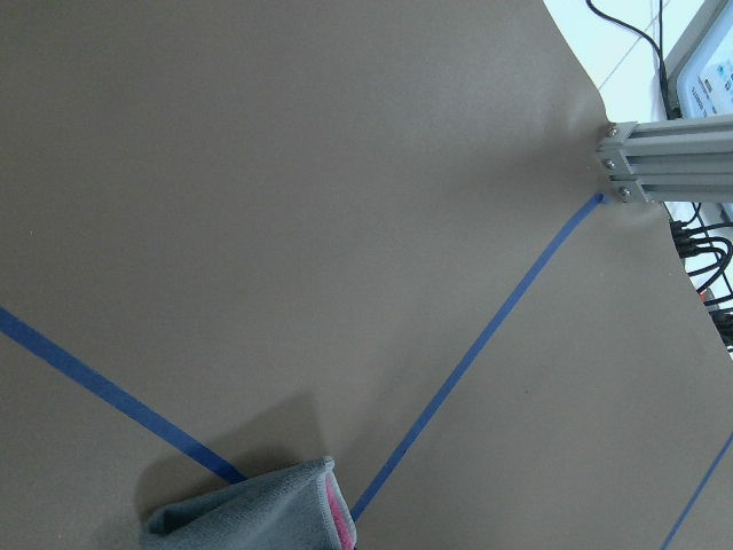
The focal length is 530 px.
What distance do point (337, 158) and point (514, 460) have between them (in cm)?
30.3

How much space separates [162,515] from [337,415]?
12.5cm

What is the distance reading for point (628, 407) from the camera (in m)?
0.526

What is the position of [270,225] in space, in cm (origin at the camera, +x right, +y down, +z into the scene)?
(-5.9, -3.2, 33.0)

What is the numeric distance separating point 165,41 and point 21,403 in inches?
8.20

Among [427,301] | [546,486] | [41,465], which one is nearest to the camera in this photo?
[41,465]

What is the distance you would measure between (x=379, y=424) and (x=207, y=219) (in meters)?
0.192

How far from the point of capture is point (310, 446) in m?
0.366

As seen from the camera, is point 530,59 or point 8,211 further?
point 530,59

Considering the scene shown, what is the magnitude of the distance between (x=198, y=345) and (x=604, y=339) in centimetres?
36.6

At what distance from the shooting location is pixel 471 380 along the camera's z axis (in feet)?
1.396

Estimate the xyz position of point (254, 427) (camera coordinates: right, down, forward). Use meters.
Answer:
(-0.072, 0.098, 0.345)

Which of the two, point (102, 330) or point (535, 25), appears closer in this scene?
point (102, 330)

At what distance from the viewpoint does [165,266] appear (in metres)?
0.304

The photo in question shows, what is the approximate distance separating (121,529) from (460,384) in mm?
253

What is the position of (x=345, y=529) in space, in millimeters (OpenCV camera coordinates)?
(-15, 176, 369)

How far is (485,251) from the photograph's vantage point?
0.412 m

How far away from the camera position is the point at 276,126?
12.68 inches

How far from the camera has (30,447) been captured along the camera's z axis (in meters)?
0.286

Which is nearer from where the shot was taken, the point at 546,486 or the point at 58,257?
the point at 58,257

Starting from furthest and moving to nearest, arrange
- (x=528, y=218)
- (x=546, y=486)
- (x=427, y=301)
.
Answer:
1. (x=546, y=486)
2. (x=528, y=218)
3. (x=427, y=301)

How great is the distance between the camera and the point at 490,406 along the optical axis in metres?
0.440

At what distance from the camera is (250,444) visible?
34.5 centimetres
